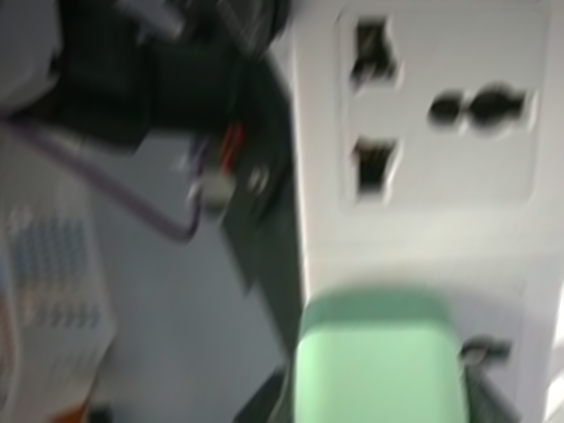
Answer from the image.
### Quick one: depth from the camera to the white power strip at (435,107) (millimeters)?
Depth: 128 mm.

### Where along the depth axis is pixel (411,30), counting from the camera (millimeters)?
121 mm or so.

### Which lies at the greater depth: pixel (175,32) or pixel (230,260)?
Pixel (175,32) is deeper.

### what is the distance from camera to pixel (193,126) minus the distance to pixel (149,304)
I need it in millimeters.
-219 mm, approximately.

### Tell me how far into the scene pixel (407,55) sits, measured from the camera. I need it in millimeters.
It's 123 mm away.

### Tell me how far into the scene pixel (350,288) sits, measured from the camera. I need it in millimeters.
Depth: 138 mm.

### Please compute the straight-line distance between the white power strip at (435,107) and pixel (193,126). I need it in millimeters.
Looks like 421 mm.

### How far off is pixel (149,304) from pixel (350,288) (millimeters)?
That's roughly 639 mm.

